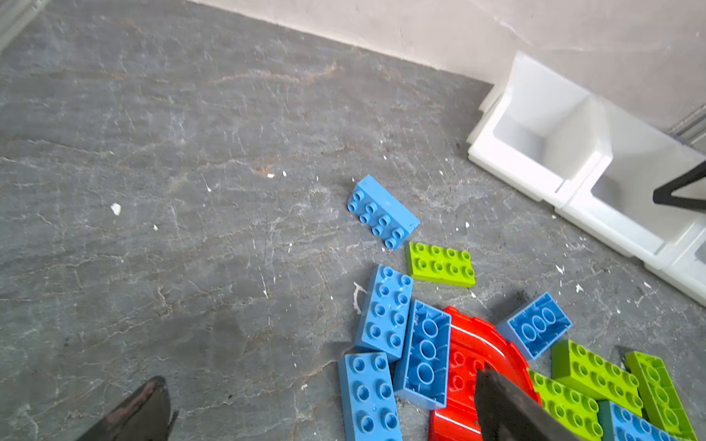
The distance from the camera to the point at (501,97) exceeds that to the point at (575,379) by 12.3 cm.
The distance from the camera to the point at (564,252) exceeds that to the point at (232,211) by 11.5 cm.
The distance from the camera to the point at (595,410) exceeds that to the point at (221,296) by 4.9 cm.
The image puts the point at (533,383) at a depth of 27.0 cm.
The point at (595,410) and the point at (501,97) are 31.3 cm apart.
